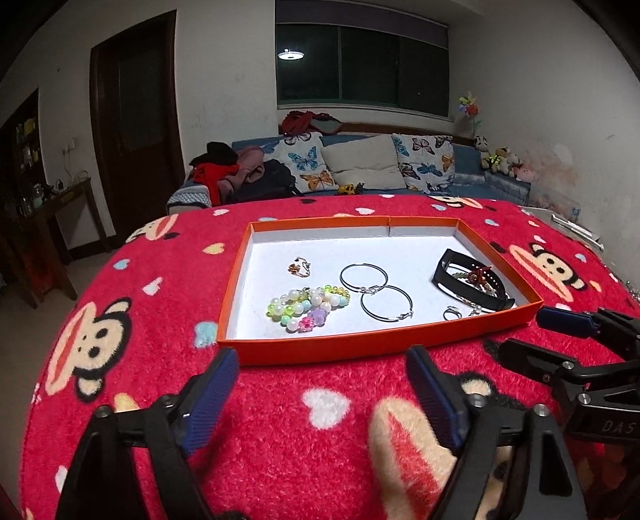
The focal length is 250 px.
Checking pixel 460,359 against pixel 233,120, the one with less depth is pixel 460,359.
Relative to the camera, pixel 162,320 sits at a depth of 212 millimetres.
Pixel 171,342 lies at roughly 188 millimetres from the camera.
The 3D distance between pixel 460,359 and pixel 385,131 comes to 2393 millimetres.
